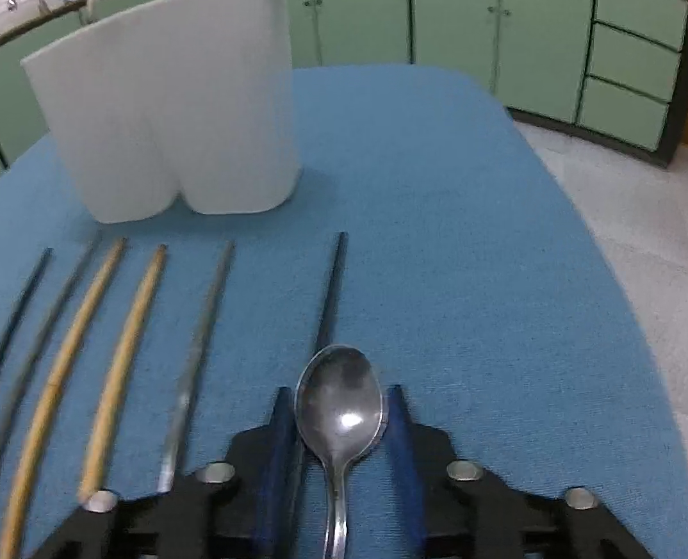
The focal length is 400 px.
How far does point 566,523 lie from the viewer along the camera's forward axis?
57 millimetres

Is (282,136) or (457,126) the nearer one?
(282,136)

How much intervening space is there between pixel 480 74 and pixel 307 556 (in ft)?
5.673

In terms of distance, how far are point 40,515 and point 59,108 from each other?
0.650 feet

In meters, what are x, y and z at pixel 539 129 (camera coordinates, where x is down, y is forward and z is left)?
(-0.643, 1.433, -0.825)

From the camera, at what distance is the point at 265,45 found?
6.04 inches

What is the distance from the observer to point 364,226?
0.194 meters

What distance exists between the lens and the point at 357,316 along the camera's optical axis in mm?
155

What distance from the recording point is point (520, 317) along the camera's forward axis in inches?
5.85

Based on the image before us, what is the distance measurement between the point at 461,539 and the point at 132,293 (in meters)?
0.174

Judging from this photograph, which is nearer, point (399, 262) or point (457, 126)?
point (399, 262)

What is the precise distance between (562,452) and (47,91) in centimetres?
28.5

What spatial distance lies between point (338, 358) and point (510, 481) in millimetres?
70

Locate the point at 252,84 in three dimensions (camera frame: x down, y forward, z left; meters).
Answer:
(-0.090, 0.162, 0.042)

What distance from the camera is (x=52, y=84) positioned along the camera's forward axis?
0.147 m

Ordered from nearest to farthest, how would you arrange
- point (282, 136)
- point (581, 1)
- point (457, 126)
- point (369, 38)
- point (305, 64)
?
point (282, 136) → point (457, 126) → point (581, 1) → point (369, 38) → point (305, 64)

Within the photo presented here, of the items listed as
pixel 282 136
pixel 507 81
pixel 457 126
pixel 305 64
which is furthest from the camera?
pixel 305 64

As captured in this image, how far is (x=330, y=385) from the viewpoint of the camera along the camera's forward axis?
0.404ft

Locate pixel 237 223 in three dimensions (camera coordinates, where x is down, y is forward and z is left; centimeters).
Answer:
(-3.1, 20.6, 5.7)

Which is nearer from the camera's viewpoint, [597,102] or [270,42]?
[270,42]

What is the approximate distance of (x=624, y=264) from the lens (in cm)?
87.3

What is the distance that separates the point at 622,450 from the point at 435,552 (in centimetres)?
8.9

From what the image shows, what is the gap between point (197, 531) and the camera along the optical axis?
58mm
